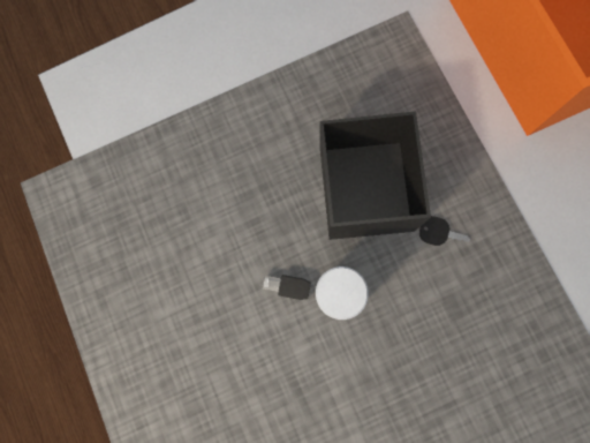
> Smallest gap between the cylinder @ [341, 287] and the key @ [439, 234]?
Around 7.1 cm.
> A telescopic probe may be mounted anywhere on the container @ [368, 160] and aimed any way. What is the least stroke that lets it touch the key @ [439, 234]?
Around 0.5 cm.
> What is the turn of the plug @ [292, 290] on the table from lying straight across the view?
Around 10°.
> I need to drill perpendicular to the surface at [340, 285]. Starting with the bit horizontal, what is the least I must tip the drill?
Around 90°.
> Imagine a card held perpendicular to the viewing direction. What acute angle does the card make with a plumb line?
Around 79°.
